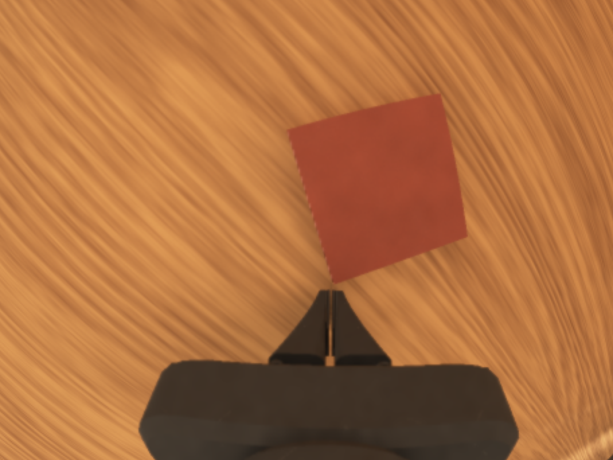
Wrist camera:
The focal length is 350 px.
the tile seen at (381, 184) distance from lens: 148 mm
Euclidean distance the tile seen at (381, 184) to the surface at (444, 241): 43 mm
camera depth of the surface at (597, 283): 193 mm
more distant of the surface at (334, 28) / the surface at (594, 188): The surface at (594, 188)
the surface at (444, 241) distance to camera: 159 mm
the surface at (492, 172) distance from viewpoint: 160 mm
the surface at (590, 351) distance from viewpoint: 211 mm
the surface at (455, 314) depth value: 177 mm
